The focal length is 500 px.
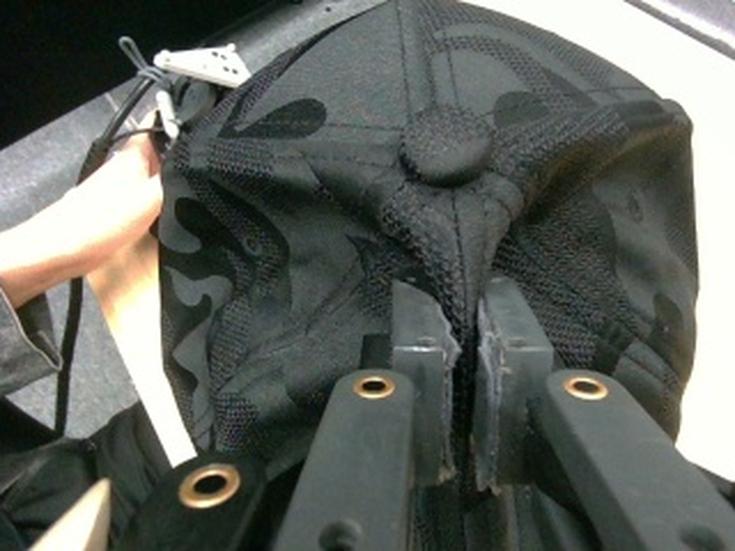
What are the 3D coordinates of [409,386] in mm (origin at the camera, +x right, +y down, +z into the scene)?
(6, 16, 73)

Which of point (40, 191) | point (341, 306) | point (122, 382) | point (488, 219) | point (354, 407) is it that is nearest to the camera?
point (354, 407)

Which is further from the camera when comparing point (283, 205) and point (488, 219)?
point (283, 205)

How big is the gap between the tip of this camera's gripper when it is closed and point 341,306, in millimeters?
24

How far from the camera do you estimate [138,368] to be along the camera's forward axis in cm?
40.9

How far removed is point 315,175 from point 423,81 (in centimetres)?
4.0

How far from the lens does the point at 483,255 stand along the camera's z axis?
0.09m

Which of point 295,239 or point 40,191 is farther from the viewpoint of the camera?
point 40,191

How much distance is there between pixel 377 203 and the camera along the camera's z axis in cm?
10.2

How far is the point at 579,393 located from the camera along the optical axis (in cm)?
6.9

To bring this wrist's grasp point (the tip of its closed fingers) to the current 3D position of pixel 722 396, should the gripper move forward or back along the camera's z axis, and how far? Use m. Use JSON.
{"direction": "forward", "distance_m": 0.204}

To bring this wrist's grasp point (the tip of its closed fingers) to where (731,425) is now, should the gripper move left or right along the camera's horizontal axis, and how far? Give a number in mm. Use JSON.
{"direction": "right", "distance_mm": 219}

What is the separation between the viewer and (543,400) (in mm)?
71

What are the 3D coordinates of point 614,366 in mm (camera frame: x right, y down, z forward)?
(57, 21, 112)

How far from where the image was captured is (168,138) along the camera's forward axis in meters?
0.38

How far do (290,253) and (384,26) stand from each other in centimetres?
7.7

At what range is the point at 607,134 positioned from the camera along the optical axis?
4.35 inches

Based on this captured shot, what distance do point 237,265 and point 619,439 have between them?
0.367 feet

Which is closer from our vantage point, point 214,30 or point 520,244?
point 520,244

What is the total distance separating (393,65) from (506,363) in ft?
0.31

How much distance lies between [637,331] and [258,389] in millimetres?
93

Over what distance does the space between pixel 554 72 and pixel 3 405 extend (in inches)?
23.11

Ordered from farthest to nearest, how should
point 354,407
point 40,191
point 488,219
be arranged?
point 40,191 > point 488,219 > point 354,407

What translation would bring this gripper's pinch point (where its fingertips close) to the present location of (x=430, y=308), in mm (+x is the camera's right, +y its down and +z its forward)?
(-6, 0, -20)

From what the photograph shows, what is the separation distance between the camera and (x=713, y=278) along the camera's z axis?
35.4 cm

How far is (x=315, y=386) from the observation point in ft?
0.34

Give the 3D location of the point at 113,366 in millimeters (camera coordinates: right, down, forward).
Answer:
(-567, 204, 1164)
